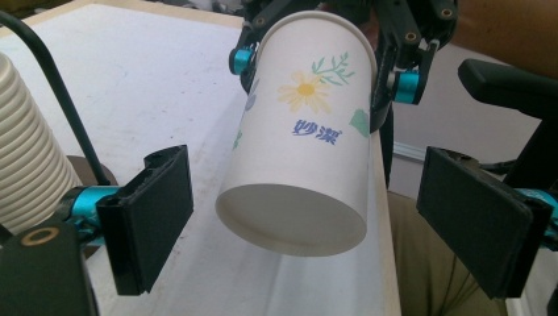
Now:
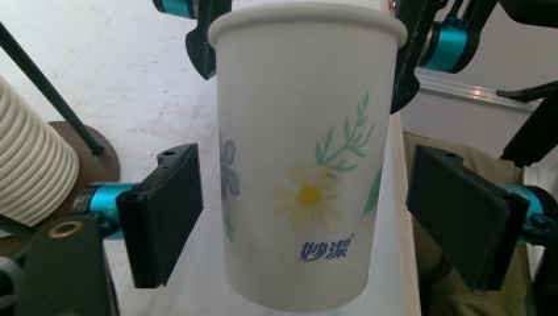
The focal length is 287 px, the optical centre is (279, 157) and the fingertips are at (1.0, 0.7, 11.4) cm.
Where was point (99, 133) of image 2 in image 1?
[107, 169]
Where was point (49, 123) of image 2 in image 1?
[67, 156]
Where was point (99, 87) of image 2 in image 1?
[111, 129]
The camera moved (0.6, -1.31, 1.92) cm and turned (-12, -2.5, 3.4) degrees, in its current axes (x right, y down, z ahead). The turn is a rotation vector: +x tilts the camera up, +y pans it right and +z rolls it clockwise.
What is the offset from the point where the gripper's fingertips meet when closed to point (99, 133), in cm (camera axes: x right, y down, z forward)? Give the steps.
Match in image 1: (107, 169)
Lens distortion: small
With the camera's turn undone = (107, 169) rotated by (12, 2.5, -3.4) degrees = (121, 119)
Shift in x = 121 - 99 = 22 px
Pixels from centre = 121 - 279 = -158 px
Depth = (focal length * move right - pixels from centre * move ahead) / shift = (287 * 0.6 - (-158) * 1.92) / 22 = (172.2 - (-303.36)) / 22 = 475.56 / 22 = 21.6 cm
Right of the camera: about -13.7 cm
Down from the camera: about -1.8 cm
Offset = (right, down, depth) - fingertips = (-13.7, -1.8, 21.6) - (1.0, 0.7, 11.4) = (-14.7, -2.5, 10.2) cm
Is that point where the fingertips would close? no
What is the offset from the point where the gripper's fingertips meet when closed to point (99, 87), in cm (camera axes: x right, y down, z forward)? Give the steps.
Match in image 1: (111, 129)
Lens distortion: small
With the camera's turn undone = (111, 129) rotated by (12, 2.5, -3.4) degrees = (118, 78)
Shift in x = 118 - 99 = 19 px
Pixels from centre = 118 - 279 = -161 px
Depth = (focal length * move right - pixels from centre * move ahead) / shift = (287 * 0.6 - (-161) * 1.92) / 19 = (172.2 - (-309.12)) / 19 = 481.32 / 19 = 25.3 cm
Right of the camera: about -16.0 cm
Down from the camera: about -6.3 cm
Offset = (right, down, depth) - fingertips = (-16.0, -6.3, 25.3) - (1.0, 0.7, 11.4) = (-17.0, -7.0, 13.9) cm
Is that point where the fingertips would close? no
